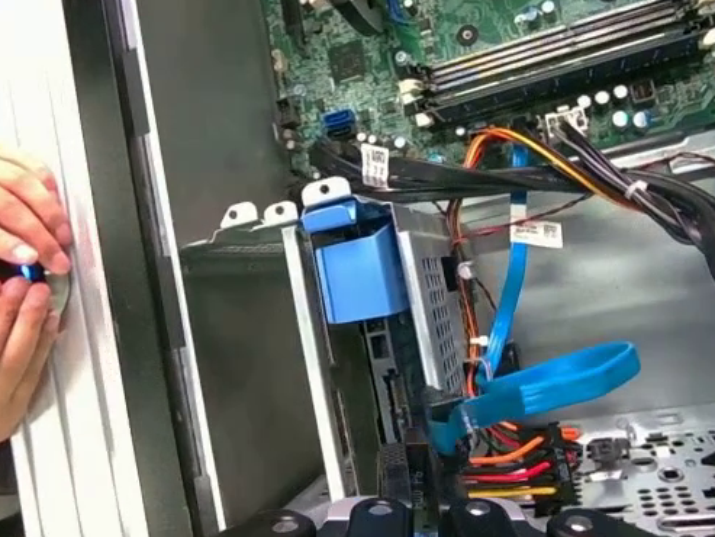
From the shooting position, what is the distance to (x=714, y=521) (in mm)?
196

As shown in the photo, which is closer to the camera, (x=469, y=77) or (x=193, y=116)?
(x=193, y=116)

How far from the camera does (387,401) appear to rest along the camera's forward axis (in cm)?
19.2

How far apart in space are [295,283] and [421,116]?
5.63 inches

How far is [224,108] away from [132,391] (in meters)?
0.14

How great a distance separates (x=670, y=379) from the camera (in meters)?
0.30

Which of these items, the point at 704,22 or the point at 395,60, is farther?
the point at 395,60

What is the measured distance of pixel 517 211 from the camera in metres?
0.27

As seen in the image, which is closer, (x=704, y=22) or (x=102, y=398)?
(x=704, y=22)

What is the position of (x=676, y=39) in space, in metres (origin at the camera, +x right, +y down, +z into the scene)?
(0.146, -0.105, 0.252)

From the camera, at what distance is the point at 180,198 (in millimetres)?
215

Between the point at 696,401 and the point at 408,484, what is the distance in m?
0.23

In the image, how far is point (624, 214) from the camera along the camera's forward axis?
0.30 meters

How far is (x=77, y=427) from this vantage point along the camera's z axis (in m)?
0.45

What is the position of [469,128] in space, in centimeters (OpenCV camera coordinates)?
(6.1, -7.6, 30.8)

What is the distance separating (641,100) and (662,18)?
0.04m

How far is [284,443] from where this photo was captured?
11.11 inches

